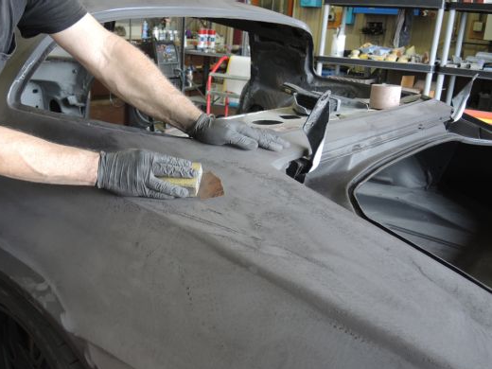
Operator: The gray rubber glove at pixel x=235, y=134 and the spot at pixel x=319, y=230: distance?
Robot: ~0.4 metres
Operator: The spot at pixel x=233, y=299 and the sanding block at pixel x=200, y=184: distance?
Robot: ~0.3 metres
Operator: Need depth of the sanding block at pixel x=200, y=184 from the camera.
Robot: ~1.6 metres
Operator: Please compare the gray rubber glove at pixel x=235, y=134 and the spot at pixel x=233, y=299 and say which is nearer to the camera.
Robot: the spot at pixel x=233, y=299
